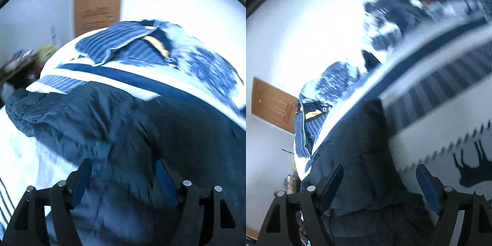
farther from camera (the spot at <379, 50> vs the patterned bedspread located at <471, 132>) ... The spot at <379, 50>
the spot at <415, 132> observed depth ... 0.189 m
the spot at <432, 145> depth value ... 0.153 m
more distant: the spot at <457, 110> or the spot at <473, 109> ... The spot at <457, 110>
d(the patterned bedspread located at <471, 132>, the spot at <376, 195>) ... 0.160 m
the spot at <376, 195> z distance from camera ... 0.141 m
